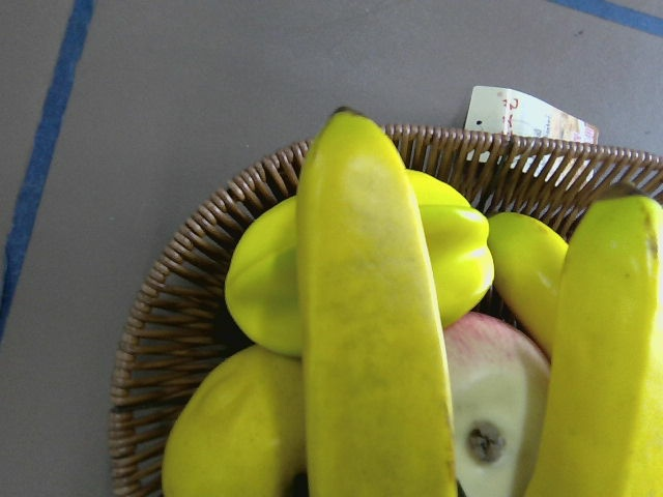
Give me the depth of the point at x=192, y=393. About 196 mm
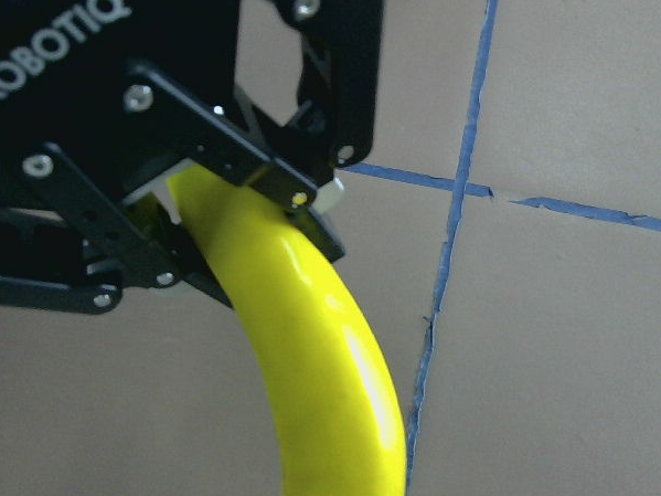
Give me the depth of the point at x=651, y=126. About 406 mm
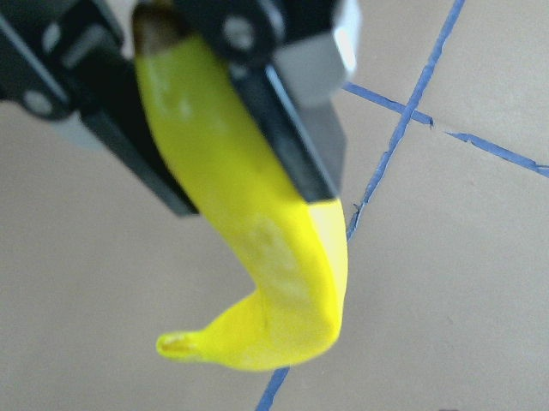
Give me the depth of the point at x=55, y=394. About 323 mm
